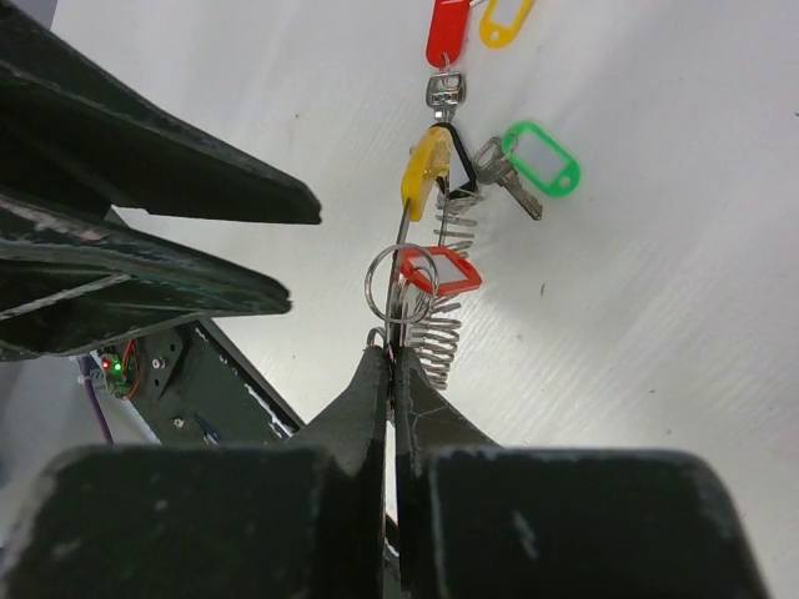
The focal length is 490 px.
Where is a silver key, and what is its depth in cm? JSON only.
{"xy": [492, 165], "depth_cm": 27.0}
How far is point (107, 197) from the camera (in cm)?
14.5
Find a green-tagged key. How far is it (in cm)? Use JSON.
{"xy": [539, 159], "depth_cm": 25.8}
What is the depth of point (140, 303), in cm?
13.0
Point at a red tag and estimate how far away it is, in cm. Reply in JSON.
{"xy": [447, 43], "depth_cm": 27.6}
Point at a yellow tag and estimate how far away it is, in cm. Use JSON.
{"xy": [503, 19], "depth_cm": 26.2}
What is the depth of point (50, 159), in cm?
13.0
